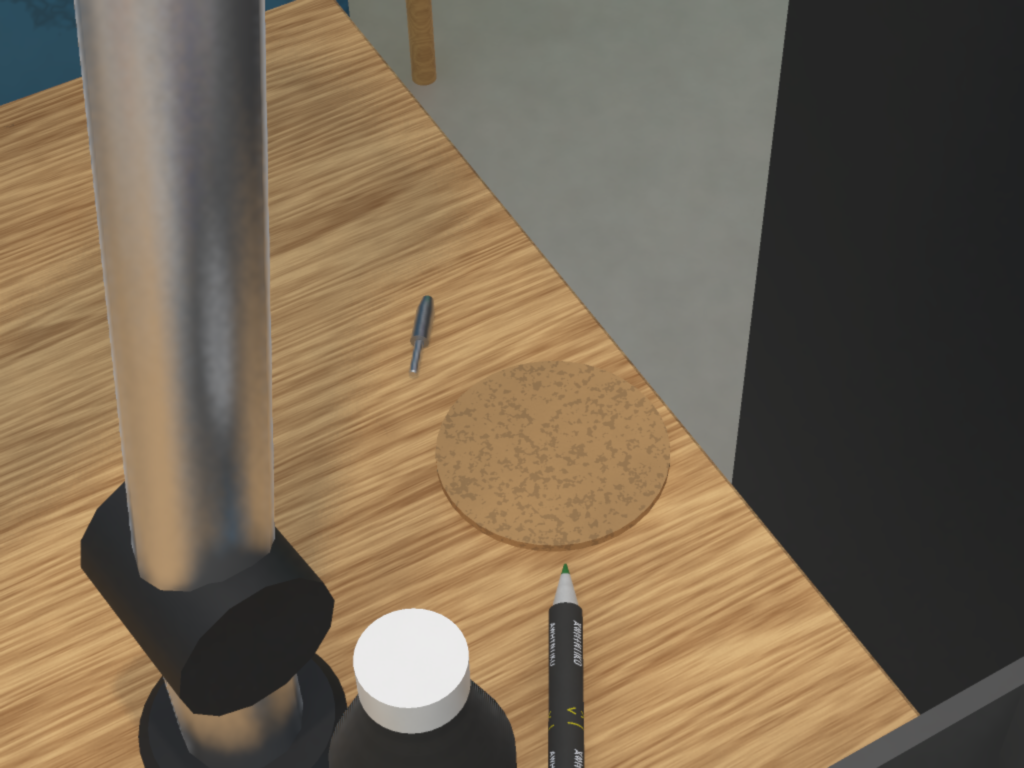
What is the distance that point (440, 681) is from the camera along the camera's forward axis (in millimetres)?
465

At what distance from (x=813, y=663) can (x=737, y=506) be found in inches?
2.93

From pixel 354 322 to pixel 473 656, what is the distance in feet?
0.57

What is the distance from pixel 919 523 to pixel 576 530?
62.4 cm

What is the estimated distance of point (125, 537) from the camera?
533mm

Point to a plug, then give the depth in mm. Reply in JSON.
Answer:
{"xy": [421, 331], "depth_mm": 757}

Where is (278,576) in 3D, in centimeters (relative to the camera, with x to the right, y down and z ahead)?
(-6.7, 5.5, 52.1)

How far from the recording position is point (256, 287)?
0.45 metres

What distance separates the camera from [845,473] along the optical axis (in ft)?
4.37

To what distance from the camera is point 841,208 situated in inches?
46.65

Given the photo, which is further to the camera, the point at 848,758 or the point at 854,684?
the point at 854,684

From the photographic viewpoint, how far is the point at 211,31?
0.39 m

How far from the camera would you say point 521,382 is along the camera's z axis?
74.3 centimetres

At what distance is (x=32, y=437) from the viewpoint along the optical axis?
734mm

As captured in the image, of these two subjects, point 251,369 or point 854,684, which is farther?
point 854,684

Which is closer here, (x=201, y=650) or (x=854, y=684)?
(x=201, y=650)

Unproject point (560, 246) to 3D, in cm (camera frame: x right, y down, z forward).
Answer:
(5.0, -14.2, 186.8)

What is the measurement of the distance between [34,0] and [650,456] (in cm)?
36.6
